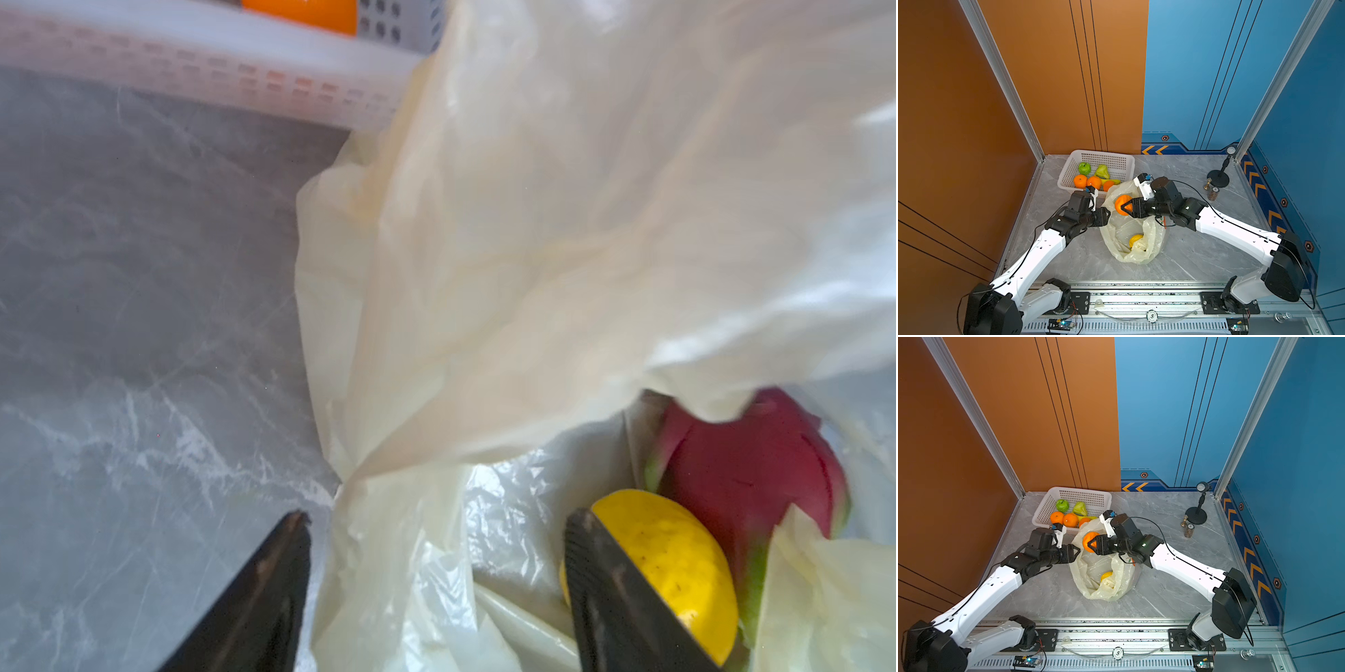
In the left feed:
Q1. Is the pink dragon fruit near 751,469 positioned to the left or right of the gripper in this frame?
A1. Right, judging by the image.

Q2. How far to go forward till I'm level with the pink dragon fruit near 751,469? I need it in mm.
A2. Looks like 108 mm.

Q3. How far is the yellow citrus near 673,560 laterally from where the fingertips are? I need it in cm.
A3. 10.5 cm right, roughly.

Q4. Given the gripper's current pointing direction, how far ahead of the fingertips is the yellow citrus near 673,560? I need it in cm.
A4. I'd say 7.0 cm.

